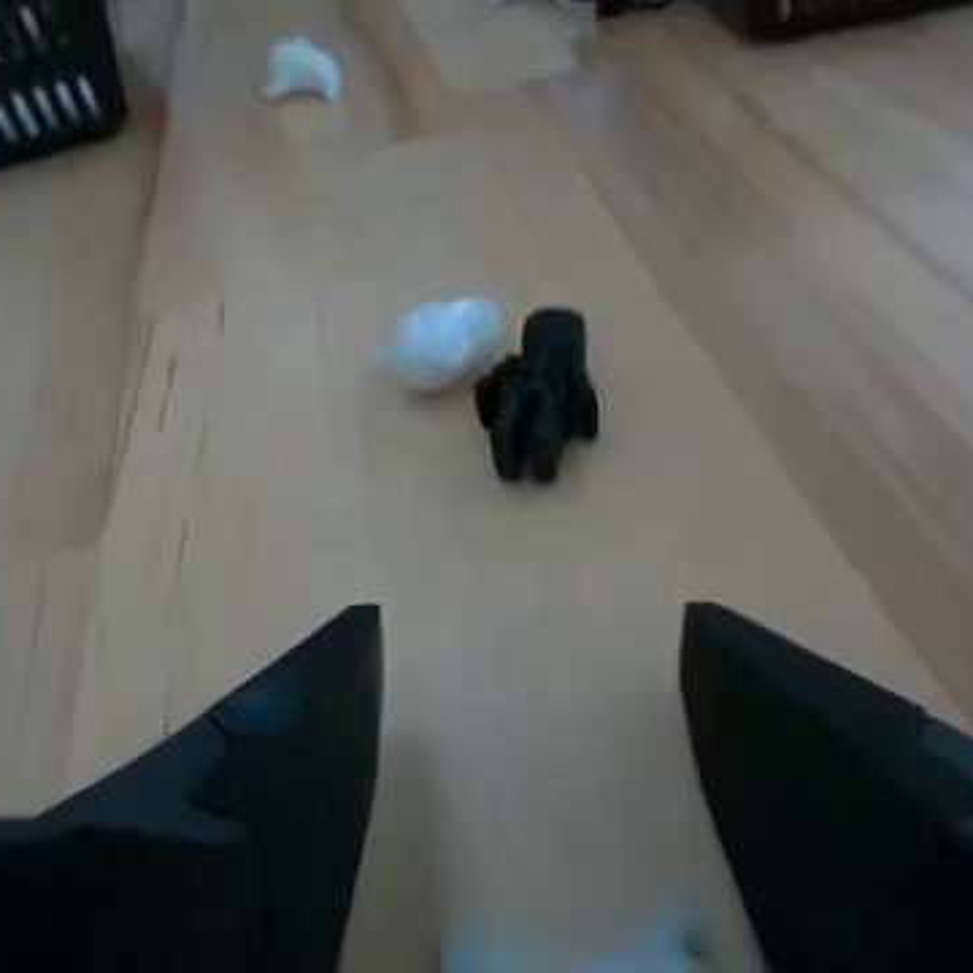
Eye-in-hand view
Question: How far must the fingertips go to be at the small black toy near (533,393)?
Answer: 1.9 inches

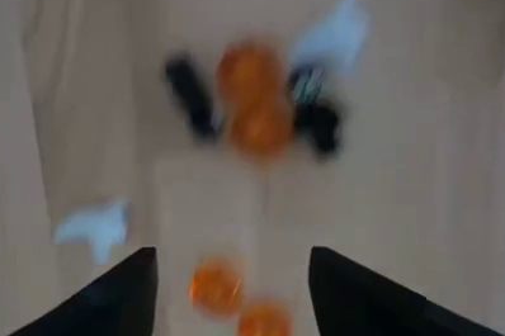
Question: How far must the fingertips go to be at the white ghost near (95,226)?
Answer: 3.3 inches

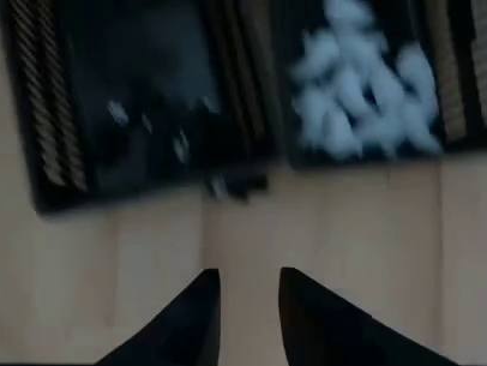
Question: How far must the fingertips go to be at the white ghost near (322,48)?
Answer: 6.5 inches

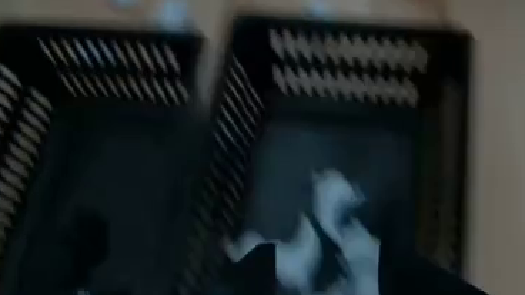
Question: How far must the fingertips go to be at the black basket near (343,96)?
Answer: 6.1 inches

